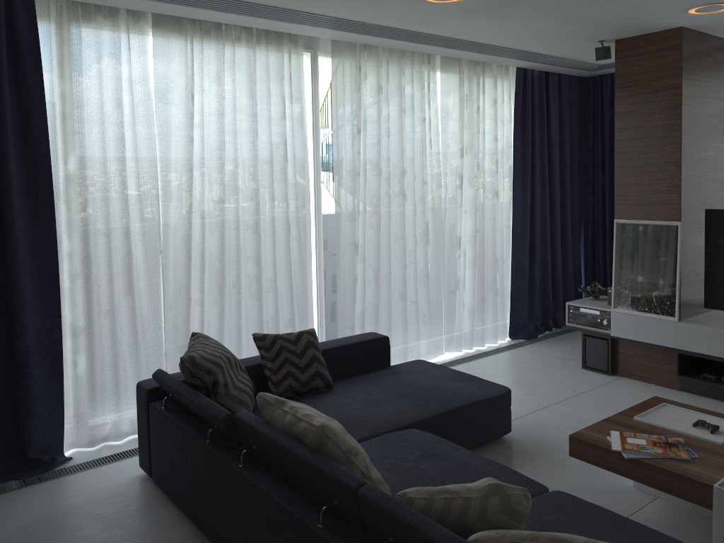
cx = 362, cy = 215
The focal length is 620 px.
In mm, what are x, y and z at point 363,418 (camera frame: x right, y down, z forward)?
(5, 1031, 3170)

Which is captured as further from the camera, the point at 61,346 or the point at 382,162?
the point at 382,162

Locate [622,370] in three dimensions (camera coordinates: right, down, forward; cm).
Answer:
(199, 118, 477)

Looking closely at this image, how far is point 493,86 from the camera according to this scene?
559cm

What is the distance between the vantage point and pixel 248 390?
10.2 ft

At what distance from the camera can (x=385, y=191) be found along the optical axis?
4.91 m

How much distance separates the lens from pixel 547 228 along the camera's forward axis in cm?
611

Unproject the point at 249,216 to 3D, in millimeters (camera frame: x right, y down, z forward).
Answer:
(-761, 6, 4241)

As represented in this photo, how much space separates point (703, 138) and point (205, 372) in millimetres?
3829

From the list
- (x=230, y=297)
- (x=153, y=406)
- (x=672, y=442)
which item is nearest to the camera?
(x=672, y=442)

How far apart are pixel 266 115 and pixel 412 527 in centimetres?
312

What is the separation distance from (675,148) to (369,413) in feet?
9.37

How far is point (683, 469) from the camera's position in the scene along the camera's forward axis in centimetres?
254

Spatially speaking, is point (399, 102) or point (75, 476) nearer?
point (75, 476)

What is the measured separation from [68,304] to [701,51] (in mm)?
4537

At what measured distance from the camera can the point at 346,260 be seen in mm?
4713

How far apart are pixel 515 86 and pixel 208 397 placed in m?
4.12

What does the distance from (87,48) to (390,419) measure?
268 cm

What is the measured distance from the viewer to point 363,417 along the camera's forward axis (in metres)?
3.19

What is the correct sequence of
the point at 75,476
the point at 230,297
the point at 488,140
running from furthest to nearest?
the point at 488,140 > the point at 230,297 > the point at 75,476

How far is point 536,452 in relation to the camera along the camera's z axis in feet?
11.5

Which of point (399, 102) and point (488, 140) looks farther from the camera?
point (488, 140)

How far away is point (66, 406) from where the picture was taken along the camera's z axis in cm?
359
